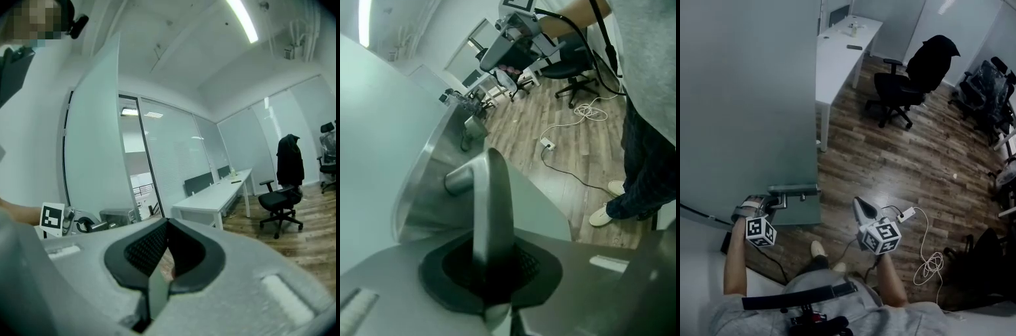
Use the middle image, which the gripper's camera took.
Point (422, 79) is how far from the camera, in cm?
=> approximately 205.9 centimeters
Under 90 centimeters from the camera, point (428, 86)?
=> no
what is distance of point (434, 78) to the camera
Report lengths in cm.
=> approximately 229.1 centimeters
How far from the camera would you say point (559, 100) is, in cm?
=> approximately 144.2 centimeters
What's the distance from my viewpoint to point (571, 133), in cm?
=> approximately 113.5 centimeters
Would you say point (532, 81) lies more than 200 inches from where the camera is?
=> no
